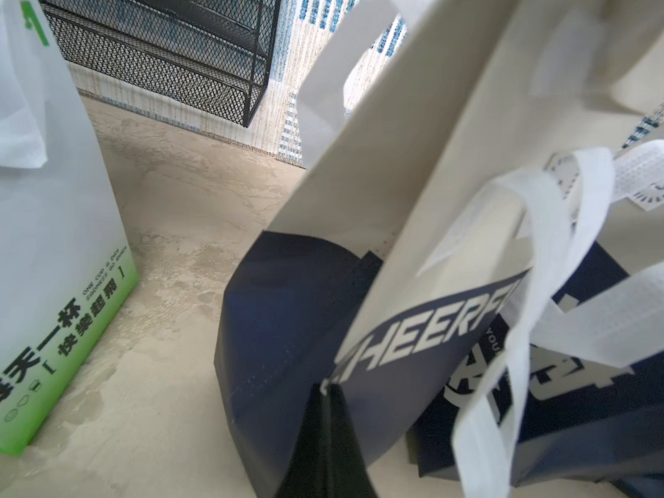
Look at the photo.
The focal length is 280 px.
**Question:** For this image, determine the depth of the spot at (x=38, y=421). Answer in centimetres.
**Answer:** about 16.5cm

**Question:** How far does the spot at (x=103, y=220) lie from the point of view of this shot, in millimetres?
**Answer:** about 175mm

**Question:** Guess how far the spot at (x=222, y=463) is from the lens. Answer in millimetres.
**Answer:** about 190mm

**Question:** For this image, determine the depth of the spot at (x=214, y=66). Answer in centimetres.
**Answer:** about 41.4cm

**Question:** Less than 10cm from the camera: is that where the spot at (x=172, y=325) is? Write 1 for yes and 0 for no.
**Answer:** 0

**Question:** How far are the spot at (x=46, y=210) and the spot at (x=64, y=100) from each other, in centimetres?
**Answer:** about 5.0cm

